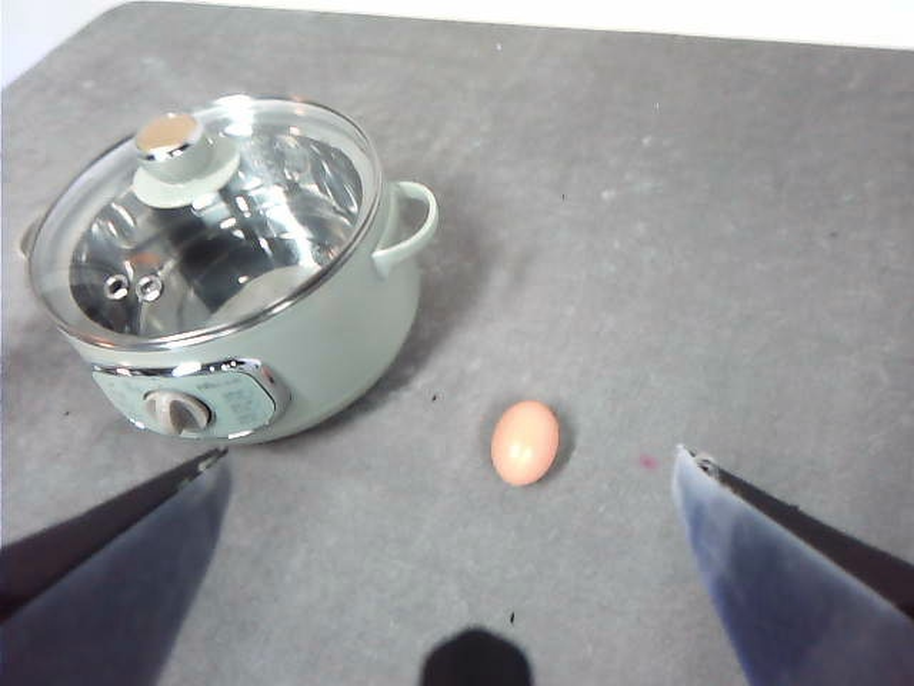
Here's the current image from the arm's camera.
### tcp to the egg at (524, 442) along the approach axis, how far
243mm

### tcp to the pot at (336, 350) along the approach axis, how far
275mm

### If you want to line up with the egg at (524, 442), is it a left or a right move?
right

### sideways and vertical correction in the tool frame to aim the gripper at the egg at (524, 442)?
right 37mm, down 136mm

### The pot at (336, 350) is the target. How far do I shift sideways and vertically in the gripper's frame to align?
left 86mm, down 86mm

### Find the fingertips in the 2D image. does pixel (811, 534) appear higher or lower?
lower

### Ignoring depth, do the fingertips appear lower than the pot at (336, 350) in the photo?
yes

